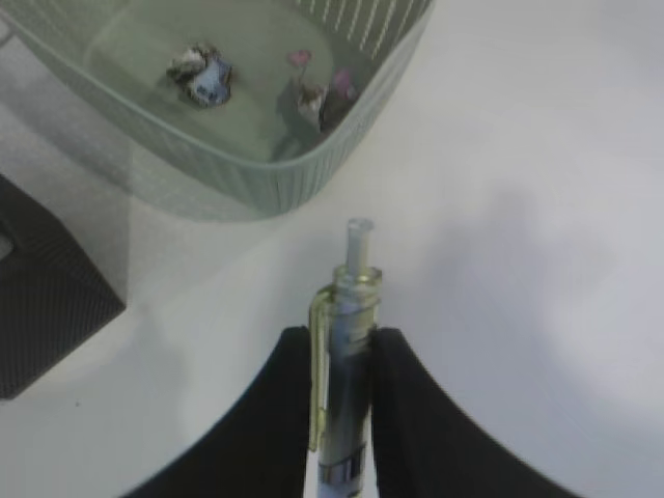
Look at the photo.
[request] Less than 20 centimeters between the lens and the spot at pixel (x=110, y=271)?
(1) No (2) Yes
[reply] (1) No
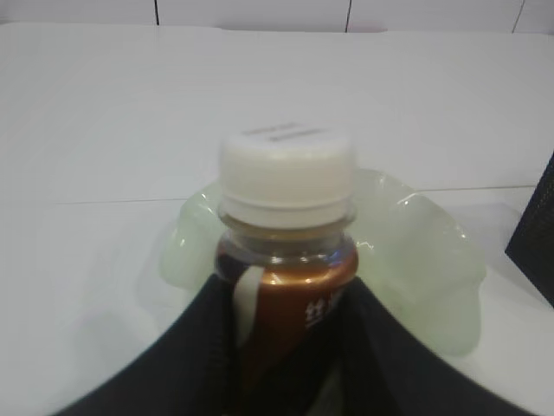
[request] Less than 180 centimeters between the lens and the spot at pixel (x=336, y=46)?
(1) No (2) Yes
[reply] (2) Yes
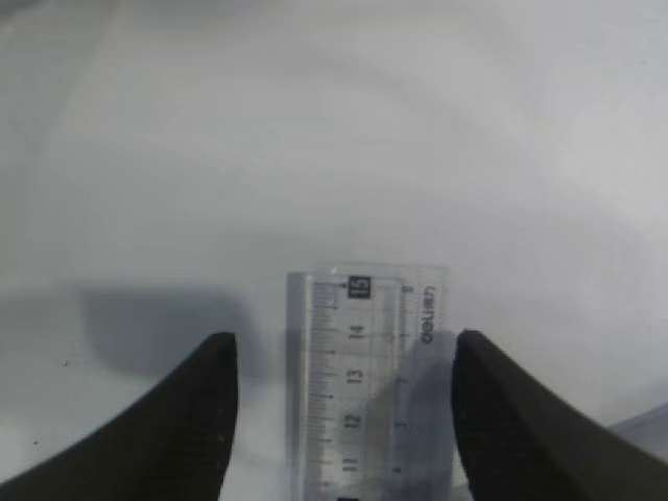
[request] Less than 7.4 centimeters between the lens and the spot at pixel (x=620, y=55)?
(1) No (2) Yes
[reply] (1) No
